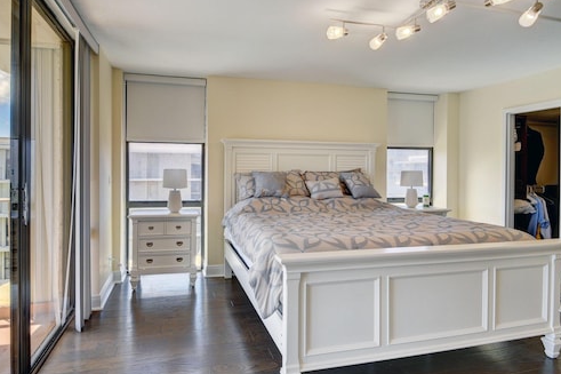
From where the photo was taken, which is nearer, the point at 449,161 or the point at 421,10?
the point at 421,10

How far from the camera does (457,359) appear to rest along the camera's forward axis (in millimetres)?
2301

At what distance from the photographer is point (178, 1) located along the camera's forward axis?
2093 millimetres

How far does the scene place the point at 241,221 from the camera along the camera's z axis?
3.04 meters

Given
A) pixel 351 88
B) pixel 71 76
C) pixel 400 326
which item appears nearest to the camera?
pixel 400 326

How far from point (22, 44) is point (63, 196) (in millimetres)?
1110

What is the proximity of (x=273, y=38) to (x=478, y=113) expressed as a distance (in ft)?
10.8

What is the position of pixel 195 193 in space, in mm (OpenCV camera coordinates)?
(-1074, 78, 4150)

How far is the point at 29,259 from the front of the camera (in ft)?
6.02

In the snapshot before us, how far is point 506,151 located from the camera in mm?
4244

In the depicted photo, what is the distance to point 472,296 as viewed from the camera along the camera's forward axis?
2.14 m

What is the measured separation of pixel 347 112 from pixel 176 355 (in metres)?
3.36

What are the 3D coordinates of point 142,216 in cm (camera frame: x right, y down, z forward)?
(-139, 29, 327)

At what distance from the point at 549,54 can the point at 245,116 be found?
3078 mm

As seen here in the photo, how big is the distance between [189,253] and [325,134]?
2.20 metres

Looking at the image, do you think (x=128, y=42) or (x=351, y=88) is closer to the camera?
(x=128, y=42)

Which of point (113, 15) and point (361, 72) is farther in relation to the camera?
point (361, 72)

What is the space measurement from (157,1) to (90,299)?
2348 millimetres

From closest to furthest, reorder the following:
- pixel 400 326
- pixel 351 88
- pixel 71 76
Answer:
pixel 400 326 → pixel 71 76 → pixel 351 88

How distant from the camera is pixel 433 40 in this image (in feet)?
9.30

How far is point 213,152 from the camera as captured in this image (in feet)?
12.7

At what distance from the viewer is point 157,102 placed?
3.82 meters

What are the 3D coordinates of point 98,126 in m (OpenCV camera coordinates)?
(-1.66, -0.55, 2.91)
